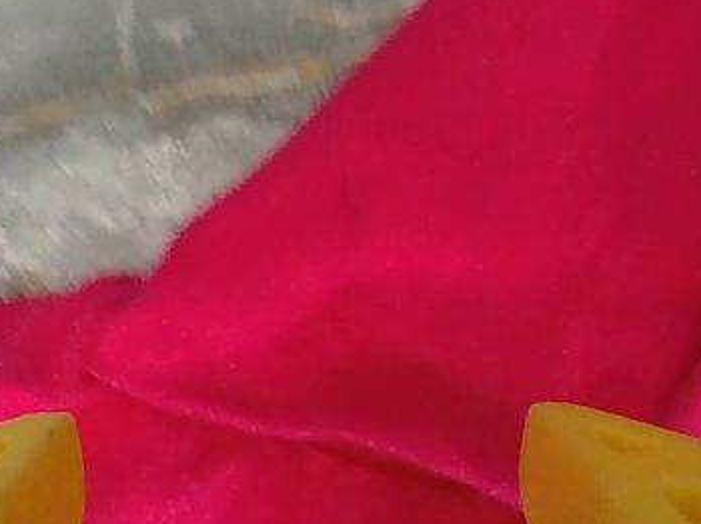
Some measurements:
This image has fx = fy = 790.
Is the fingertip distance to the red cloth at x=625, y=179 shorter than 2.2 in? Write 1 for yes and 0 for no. 0
